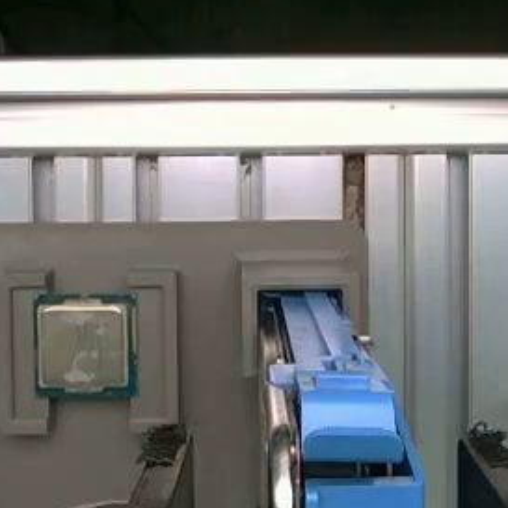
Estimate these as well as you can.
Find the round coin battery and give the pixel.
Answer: not in the image
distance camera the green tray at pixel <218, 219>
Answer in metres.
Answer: no green tray visible
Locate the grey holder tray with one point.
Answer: <226, 250>
